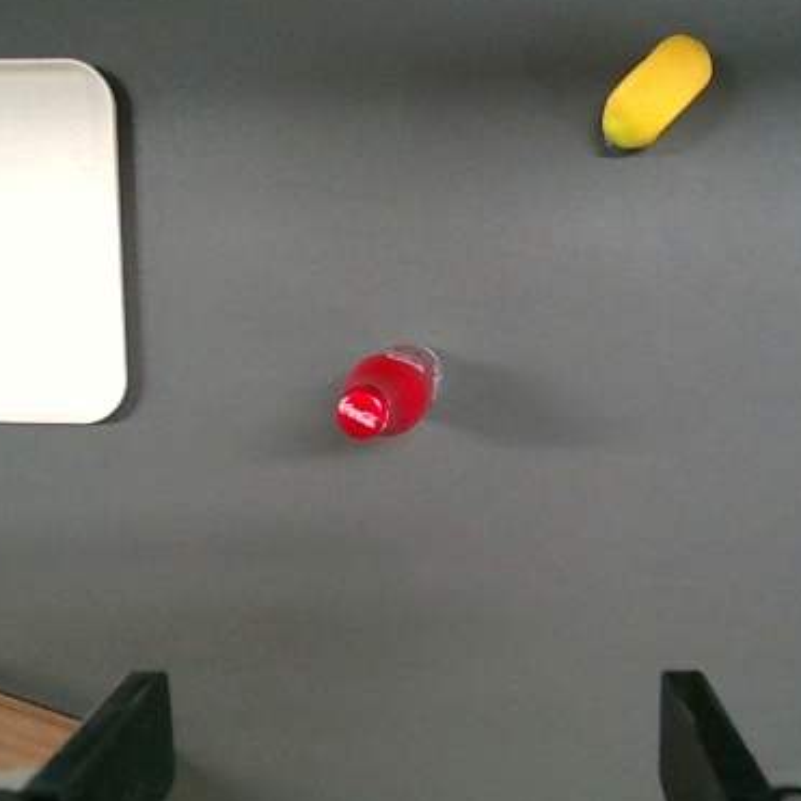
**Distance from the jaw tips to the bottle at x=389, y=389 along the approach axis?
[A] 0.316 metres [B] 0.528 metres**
[A]

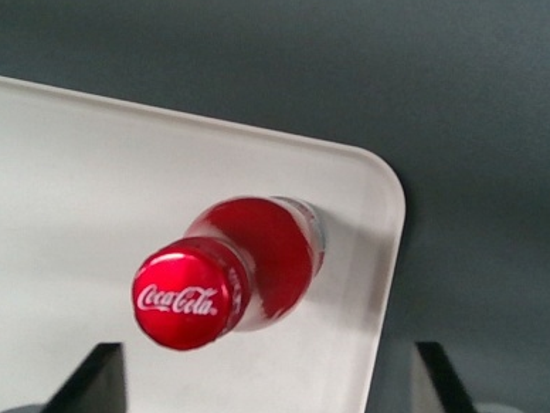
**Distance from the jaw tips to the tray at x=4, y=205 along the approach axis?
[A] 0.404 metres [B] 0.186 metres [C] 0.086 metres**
[B]

